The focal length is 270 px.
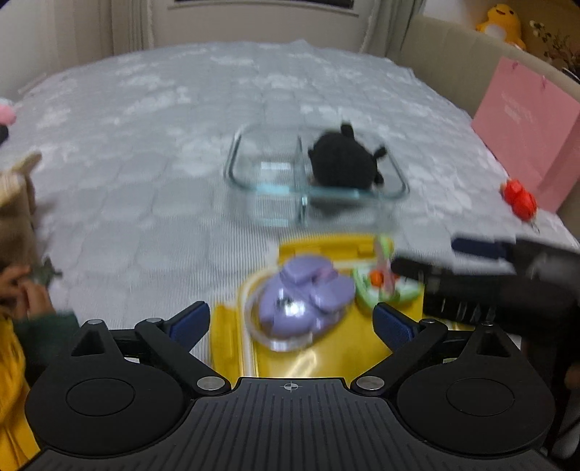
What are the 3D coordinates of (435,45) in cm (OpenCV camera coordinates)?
(64.2, -85.8, 83.7)

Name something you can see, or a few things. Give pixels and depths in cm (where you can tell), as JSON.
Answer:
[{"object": "glass dish", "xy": [397, 174]}, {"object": "black fuzzy toy", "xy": [343, 163], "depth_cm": 29.0}, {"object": "bed", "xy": [145, 145], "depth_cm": 36.6}]

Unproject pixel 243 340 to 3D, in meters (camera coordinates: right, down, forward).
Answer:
(-0.035, 0.076, 0.194)

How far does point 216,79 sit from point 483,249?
0.672 m

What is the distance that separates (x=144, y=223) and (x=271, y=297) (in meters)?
0.173

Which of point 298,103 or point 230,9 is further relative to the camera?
point 230,9

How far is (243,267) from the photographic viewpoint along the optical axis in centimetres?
24.7

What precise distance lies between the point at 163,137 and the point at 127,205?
160mm

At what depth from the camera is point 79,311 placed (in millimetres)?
190

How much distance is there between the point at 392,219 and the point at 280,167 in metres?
0.160

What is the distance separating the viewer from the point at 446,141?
0.504 m

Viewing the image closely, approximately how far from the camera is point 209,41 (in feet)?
5.170

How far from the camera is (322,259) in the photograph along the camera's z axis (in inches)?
8.71

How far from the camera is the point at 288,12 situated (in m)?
1.487

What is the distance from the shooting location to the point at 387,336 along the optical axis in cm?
12.1

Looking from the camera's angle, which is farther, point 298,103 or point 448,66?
point 448,66

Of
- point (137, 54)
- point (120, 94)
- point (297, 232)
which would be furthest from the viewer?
point (137, 54)

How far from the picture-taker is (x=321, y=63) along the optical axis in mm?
786
